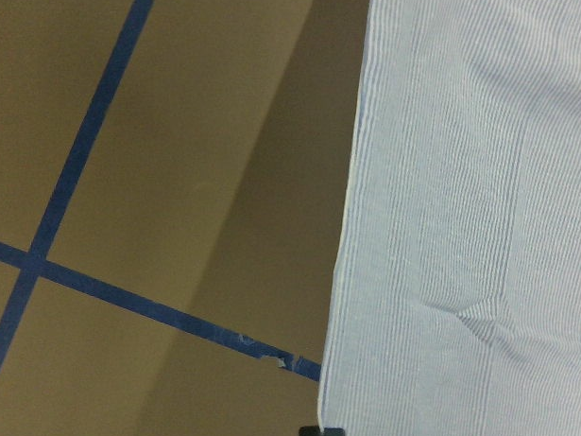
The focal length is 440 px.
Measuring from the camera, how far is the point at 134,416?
246 mm

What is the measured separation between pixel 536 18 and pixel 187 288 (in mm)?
246

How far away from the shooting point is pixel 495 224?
24.5cm

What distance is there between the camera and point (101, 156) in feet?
0.792

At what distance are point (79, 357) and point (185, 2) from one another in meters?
0.202

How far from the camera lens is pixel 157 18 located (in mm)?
238

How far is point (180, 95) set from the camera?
0.243m

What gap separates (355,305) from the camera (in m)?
0.221

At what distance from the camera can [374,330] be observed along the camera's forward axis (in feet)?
0.733

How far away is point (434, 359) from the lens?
0.234 metres

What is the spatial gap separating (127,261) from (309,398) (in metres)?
0.131

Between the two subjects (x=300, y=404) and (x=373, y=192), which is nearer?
(x=373, y=192)

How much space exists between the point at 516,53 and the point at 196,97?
0.177 metres

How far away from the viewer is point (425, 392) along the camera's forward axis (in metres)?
0.230

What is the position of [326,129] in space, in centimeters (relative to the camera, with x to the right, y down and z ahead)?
(2.1, -5.1, 25.1)

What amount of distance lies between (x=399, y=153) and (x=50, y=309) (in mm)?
207

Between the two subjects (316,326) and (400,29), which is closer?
(400,29)

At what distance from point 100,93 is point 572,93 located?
262 millimetres

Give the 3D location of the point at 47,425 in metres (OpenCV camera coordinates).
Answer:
(-0.134, 0.114, 0.241)

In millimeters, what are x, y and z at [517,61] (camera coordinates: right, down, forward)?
(124, -86, 240)
